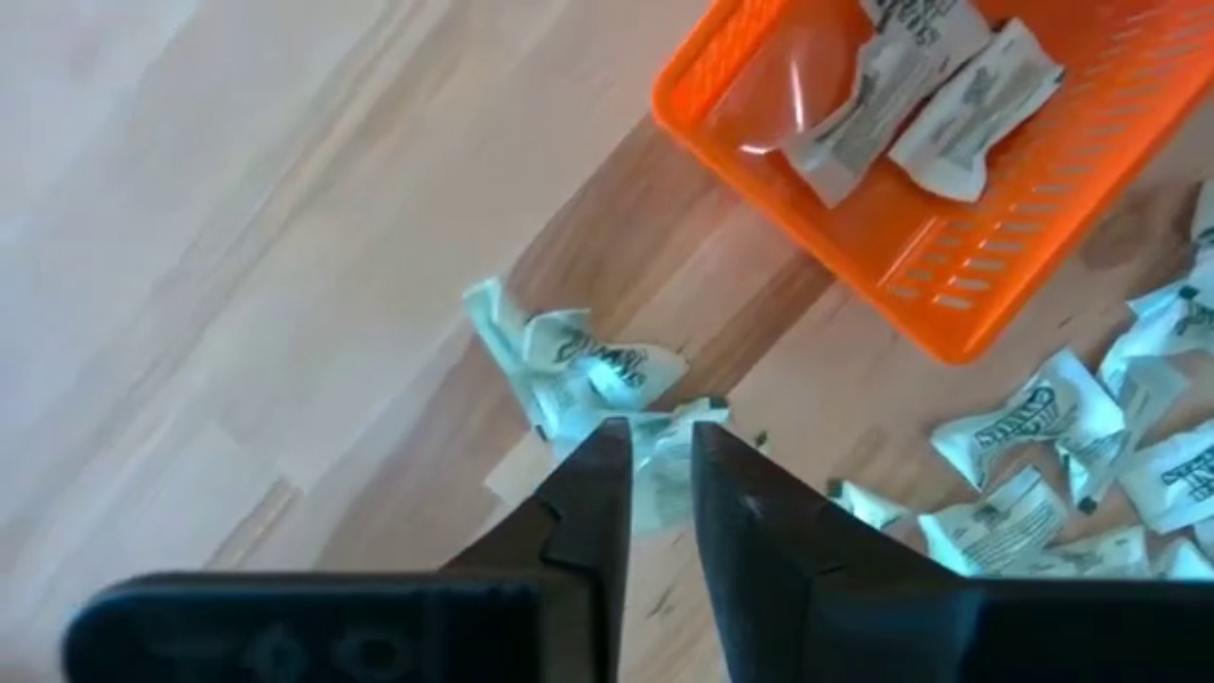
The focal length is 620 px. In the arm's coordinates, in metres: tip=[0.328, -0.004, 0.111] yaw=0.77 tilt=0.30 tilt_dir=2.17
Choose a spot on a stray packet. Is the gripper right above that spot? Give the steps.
Stray packet: pixel (989, 532)
Going straight down, the gripper lands at: (627, 389)
Offset right in the picture ≈ 0.130 m
Offset up in the picture ≈ -0.054 m
Picture right, in the arm's axes = (cos(yaw), sin(yaw)) = (cos(0.77), sin(0.77)) = (0.718, 0.696)
Picture up, in the arm's axes = (-sin(yaw), cos(yaw)) = (-0.696, 0.718)
Move = offset right × picture right + offset up × picture up = 0.130 × (0.718, 0.696) + (-0.054) × (-0.696, 0.718) = (0.131, 0.052) m
Goal = tip + move = (0.328, -0.004) + (0.131, 0.052) = (0.459, 0.048) m
Distance to move = √(0.131² + 0.052²) = 0.141 m
Lined up (within 0.02 m)? 0.141 ≥ 0.02, so no
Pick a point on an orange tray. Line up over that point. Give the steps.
Orange tray: pixel (945, 262)
Going straight down, the gripper lands at: (627, 389)
Offset right in the picture ≈ 0.101 m
Offset up in the picture ≈ 0.041 m
Picture right, in the arm's axes = (cos(yaw), sin(yaw)) = (cos(0.77), sin(0.77)) = (0.718, 0.696)
Picture up, in the arm's axes = (-sin(yaw), cos(yaw)) = (-0.696, 0.718)
Move = offset right × picture right + offset up × picture up = 0.101 × (0.718, 0.696) + 0.041 × (-0.696, 0.718) = (0.044, 0.100) m
Goal = tip + move = (0.328, -0.004) + (0.044, 0.100) = (0.372, 0.096) m
Distance to move = √(0.044² + 0.100²) = 0.109 m
Lined up before the move (within 0.02 m)? 0.109 ≥ 0.02, so no
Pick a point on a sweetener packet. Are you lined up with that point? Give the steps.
Sweetener packet: pixel (892, 515)
Going straight down, the gripper lands at: (627, 389)
Offset right in the picture ≈ 0.098 m
Offset up in the picture ≈ -0.049 m
Picture right, in the arm's axes = (cos(yaw), sin(yaw)) = (cos(0.77), sin(0.77)) = (0.718, 0.696)
Picture up, in the arm's axes = (-sin(yaw), cos(yaw)) = (-0.696, 0.718)
Move = offset right × picture right + offset up × picture up = 0.098 × (0.718, 0.696) + (-0.049) × (-0.696, 0.718) = (0.104, 0.033) m
Goal = tip + move = (0.328, -0.004) + (0.104, 0.033) = (0.432, 0.029) m
Distance to move = √(0.104² + 0.033²) = 0.109 m
Lined up (within 0.02 m)? 0.109 ≥ 0.02, so no
